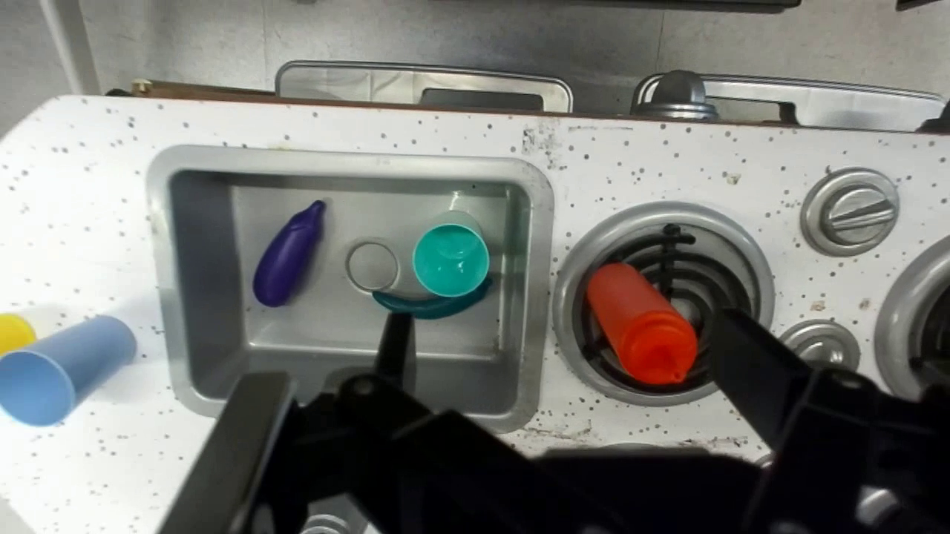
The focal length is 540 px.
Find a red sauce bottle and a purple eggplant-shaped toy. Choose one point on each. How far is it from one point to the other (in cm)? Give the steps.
Red sauce bottle: at (638, 318), depth ≈ 25.5 cm
Purple eggplant-shaped toy: at (290, 253), depth ≈ 40.4 cm
Offset in the image plane ≈ 21.6 cm
Depth offset = 40.4 − 25.5 = 14.9 cm
Straight-line distance = √(offset in the image plane² + depth offset²) = √(21.6² + 14.9²) = 26.2 cm
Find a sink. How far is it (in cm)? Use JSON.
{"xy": [539, 296], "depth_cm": 34.7}
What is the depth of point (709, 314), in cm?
32.8
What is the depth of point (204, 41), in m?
0.866
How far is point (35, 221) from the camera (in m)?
0.355
